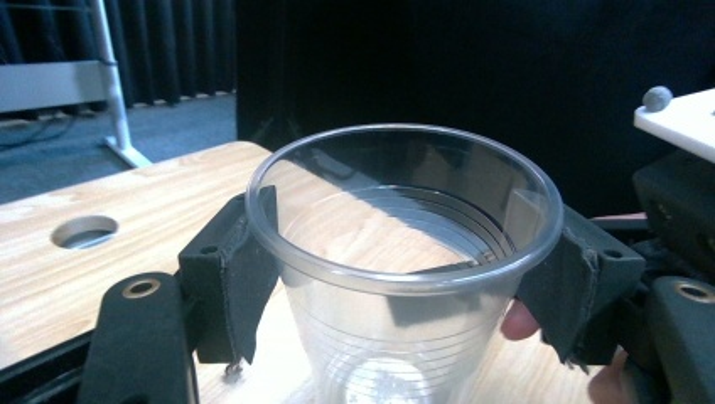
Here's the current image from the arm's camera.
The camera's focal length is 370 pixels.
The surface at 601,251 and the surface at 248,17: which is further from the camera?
The surface at 248,17

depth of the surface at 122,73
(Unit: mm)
~1888 mm

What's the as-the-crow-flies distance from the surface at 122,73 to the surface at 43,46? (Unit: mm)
~363 mm

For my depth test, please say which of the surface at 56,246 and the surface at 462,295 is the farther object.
The surface at 56,246

